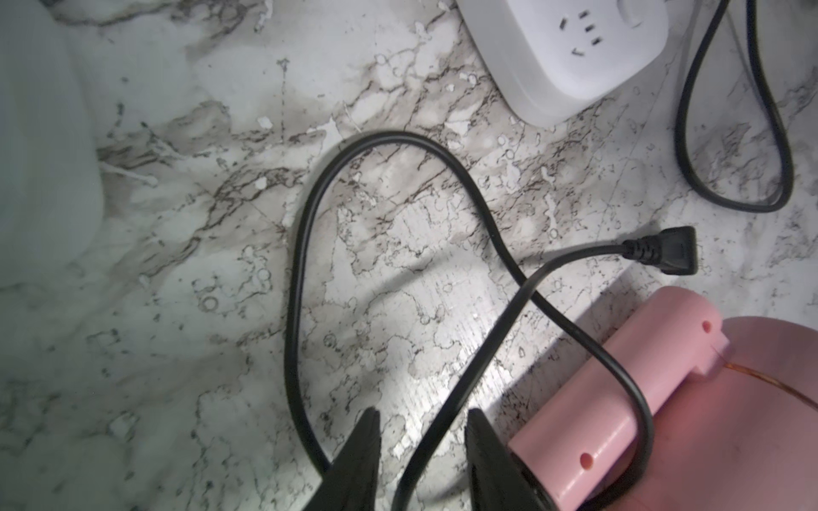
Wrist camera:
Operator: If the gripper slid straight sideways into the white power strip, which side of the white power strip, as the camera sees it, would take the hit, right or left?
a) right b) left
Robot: b
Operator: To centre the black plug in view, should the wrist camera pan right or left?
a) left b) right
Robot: b
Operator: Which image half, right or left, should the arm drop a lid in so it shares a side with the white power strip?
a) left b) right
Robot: b
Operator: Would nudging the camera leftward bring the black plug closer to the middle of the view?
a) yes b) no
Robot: b
